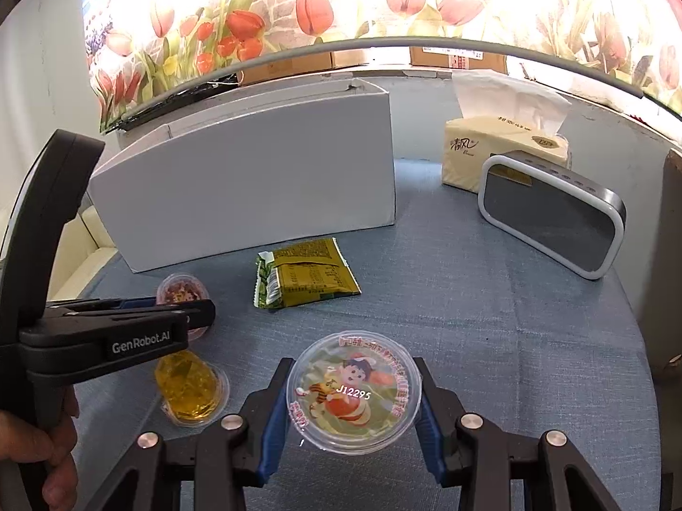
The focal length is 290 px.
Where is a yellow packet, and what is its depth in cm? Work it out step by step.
Pixel: (305, 272)
Endpoints: (257, 281), (348, 265)
Size in the image = √((348 - 257)² + (281 - 265)²) = 92 px
Actual size ≈ 6.9 cm
Distance from the camera = focal length × actual size / size in the image = 290 × 6.9 / 92 = 21.8 cm
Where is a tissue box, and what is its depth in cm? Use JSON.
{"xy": [474, 138], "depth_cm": 24.9}
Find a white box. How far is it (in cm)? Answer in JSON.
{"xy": [276, 164], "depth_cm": 20.5}
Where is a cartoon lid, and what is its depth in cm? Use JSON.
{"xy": [353, 394], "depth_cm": 9.2}
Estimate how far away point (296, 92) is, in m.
0.322
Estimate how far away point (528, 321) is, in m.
0.167
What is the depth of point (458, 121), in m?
0.261
